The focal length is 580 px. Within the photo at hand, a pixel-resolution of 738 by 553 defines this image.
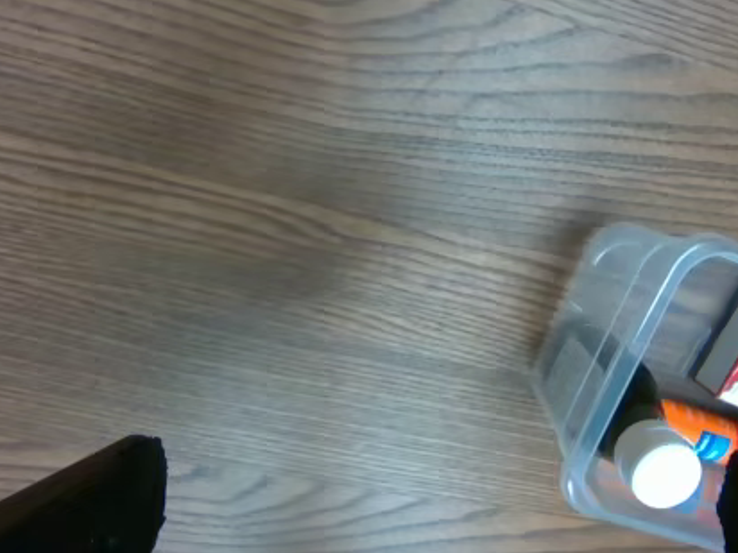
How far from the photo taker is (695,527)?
349mm

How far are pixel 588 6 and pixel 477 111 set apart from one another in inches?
3.03

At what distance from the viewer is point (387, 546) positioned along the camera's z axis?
0.37 metres

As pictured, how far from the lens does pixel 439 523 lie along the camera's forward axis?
36.3cm

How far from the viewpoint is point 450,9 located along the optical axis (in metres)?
0.28

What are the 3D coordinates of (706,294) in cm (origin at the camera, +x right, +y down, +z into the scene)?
(20.0, 1.1, 32.3)

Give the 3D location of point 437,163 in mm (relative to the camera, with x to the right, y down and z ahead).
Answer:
(36, -59, 301)

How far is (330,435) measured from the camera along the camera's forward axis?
13.53 inches

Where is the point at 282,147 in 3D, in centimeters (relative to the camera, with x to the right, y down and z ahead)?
(-4.2, -6.5, 29.7)

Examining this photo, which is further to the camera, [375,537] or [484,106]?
[375,537]

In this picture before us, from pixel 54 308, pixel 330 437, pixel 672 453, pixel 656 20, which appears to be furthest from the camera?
pixel 330 437

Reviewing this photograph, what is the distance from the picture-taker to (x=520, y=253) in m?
0.32

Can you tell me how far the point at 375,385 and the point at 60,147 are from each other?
199 millimetres

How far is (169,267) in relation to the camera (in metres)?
0.31

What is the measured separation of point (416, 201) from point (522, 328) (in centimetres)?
9.6

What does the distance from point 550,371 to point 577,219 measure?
0.09 metres

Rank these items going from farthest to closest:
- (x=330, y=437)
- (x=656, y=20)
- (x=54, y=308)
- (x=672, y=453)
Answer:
(x=330, y=437) → (x=54, y=308) → (x=656, y=20) → (x=672, y=453)

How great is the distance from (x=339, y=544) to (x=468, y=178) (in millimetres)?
237

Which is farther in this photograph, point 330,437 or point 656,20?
point 330,437

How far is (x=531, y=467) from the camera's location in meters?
0.35

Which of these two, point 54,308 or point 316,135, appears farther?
point 54,308

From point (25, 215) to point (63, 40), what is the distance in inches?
3.40

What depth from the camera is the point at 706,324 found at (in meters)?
0.33
